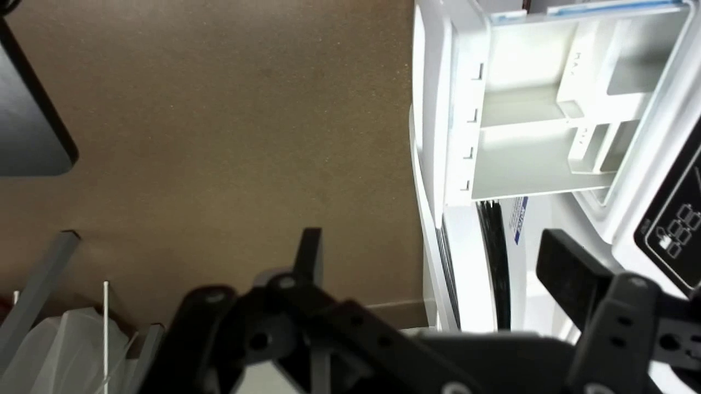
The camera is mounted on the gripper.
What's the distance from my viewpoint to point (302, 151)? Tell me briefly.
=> Its depth is about 49.8 in.
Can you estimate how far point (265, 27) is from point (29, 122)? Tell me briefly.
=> I'd say 30.8 in.
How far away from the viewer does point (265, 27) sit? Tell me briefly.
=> It's roughly 39.6 in from the lens.
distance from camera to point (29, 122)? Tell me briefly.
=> It's about 12.4 in away.
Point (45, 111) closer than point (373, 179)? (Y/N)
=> Y
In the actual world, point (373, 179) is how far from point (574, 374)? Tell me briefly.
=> I'd say 50.7 in.
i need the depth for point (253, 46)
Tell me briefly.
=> About 40.8 in.
